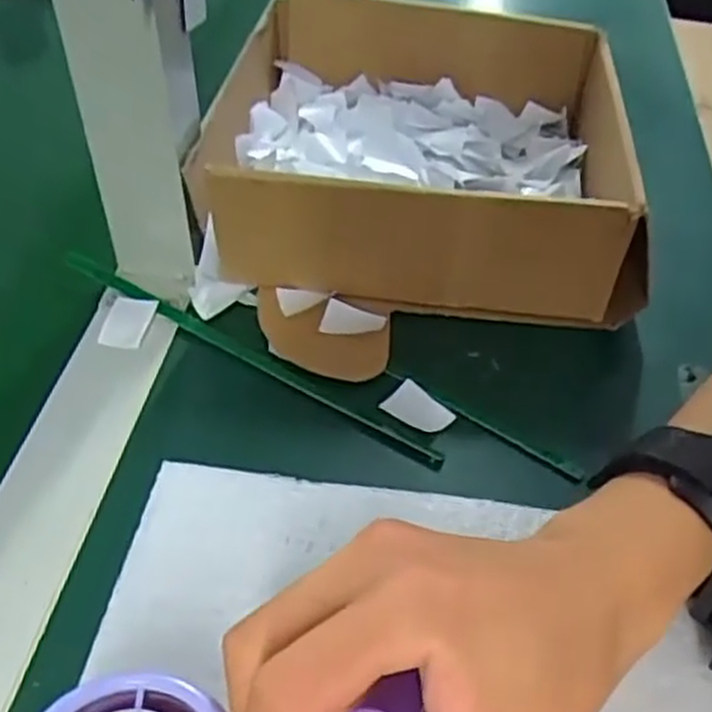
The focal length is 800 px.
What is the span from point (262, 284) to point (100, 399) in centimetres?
9.8

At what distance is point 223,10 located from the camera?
1340 millimetres

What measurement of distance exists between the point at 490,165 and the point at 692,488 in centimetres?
27.9

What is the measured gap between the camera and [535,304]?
0.404m

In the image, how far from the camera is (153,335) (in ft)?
1.290

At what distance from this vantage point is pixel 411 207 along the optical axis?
14.47 inches

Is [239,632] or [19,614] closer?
[239,632]

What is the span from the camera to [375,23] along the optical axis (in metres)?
0.513

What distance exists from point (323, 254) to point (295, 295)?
0.027m

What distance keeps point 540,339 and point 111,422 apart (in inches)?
9.10

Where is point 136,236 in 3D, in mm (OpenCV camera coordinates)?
(-108, -58, 416)

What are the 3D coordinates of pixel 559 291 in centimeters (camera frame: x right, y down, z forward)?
(10.3, -3.2, 39.7)

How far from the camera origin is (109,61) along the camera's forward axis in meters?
0.355

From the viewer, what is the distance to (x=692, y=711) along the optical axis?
26.1cm

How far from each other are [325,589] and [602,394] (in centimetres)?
29.8

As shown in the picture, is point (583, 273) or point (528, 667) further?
point (583, 273)

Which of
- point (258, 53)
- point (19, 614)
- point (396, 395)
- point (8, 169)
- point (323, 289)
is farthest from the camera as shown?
point (8, 169)

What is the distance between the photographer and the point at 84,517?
1.065 feet

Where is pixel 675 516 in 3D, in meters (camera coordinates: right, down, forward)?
(0.105, 0.053, 0.252)

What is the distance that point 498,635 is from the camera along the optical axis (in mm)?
197

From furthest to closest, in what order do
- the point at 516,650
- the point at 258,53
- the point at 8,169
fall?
the point at 8,169, the point at 258,53, the point at 516,650

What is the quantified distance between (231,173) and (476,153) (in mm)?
184

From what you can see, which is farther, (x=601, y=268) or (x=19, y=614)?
(x=601, y=268)
